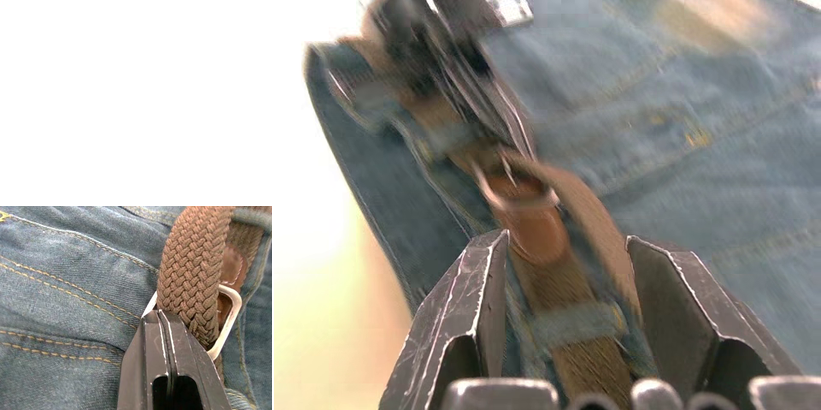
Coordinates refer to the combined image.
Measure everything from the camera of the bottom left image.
Question: How far into the scene is the silver buckle at (230, 312), counting from the camera?
Answer: 9.3 cm

Question: how much further back is the spot at pixel (42, 321) compared to the spot at pixel (205, 400)
Answer: 3.5 cm

Question: depth of the braided belt at (196, 269)
Answer: 8.3 cm

